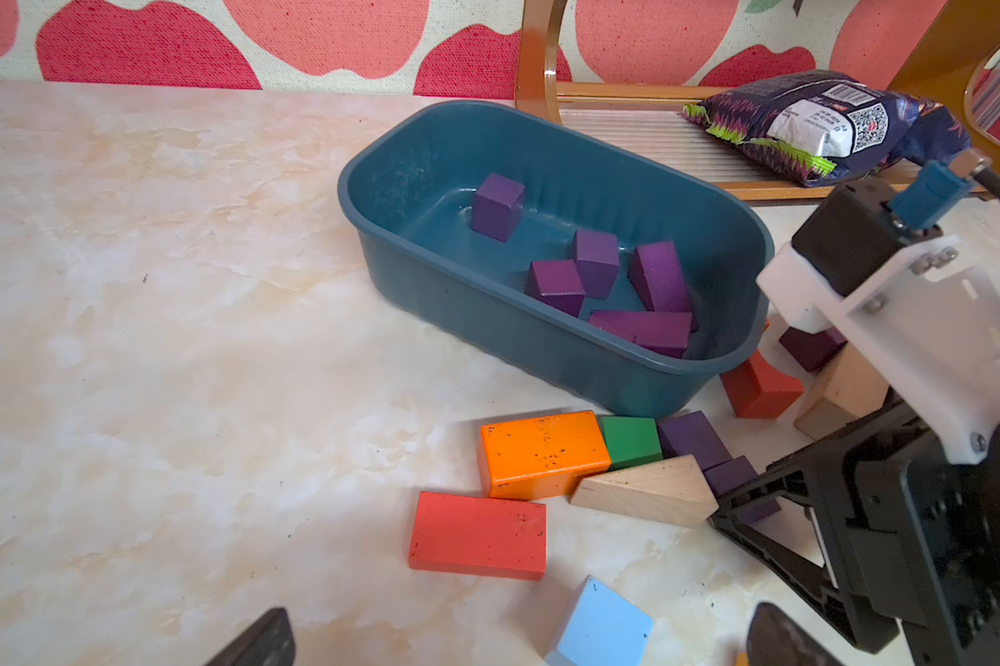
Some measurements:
How far do I shift left or right to line up with the green block at pixel <632, 440>?
Answer: right 2.4 in
What tool-frame translation puts the tip on the light-blue block at pixel <600, 642>?
Answer: right 1.3 in, then down 2.9 in, then forward 1.8 in
fingertips—the orange block at pixel <538, 456> distance?
Answer: 4.5 in
How far would my fingertips travel in a straight line to get to the red block at pixel <471, 534>?
Answer: 4.2 in
